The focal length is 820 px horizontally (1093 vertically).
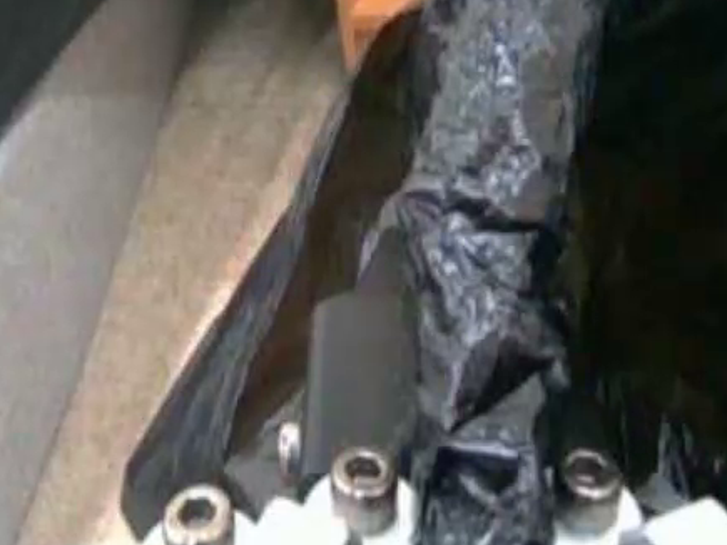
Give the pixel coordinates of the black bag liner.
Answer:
(492,223)

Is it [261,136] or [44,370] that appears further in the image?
[261,136]

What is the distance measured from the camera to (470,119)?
0.376 ft

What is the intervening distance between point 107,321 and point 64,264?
0.083 metres

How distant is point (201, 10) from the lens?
0.991 m

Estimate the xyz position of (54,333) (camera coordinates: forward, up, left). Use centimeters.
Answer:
(57.0, -3.2, 21.8)

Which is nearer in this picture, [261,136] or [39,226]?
[39,226]

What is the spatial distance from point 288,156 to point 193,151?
0.102 metres

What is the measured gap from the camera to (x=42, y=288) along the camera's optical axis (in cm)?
55.4

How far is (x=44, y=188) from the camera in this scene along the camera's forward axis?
1.827 ft

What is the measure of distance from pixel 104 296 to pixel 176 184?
14.2 cm

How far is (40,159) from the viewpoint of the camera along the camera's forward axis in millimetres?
553

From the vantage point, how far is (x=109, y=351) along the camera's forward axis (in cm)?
63.9

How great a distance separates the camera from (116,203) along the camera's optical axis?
690 mm

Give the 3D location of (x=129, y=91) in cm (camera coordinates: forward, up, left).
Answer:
(73.8, 12.4, 21.3)

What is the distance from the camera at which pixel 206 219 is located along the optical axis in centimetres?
73.8

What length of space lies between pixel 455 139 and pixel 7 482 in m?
0.468
